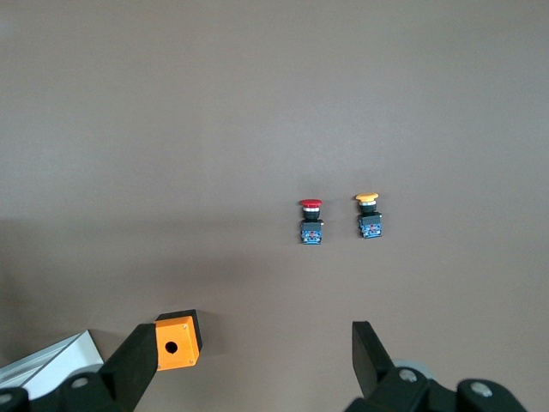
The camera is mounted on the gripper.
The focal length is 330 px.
Prompt: What's the distance from my viewpoint to pixel <235, 312>, in centimeters? Round it. Leave out the unit.
Response: 63

Prompt: the depth at pixel <347, 293>, in centimeters? Round it. Leave out the unit.
Response: 63

Prompt: what's the real distance pixel <316, 304> to pixel <289, 378>
Answer in centimeters. Round it. Leave out the unit.
Response: 16

Prompt: Guess how far pixel <51, 270> is from the lens. Answer in centimeters. Round it. Leave out the unit.
Response: 62

Prompt: Tell me how far into the scene pixel <100, 269> sits, measured from the camera. Answer in centimeters. Round it. Leave out the unit.
Response: 62

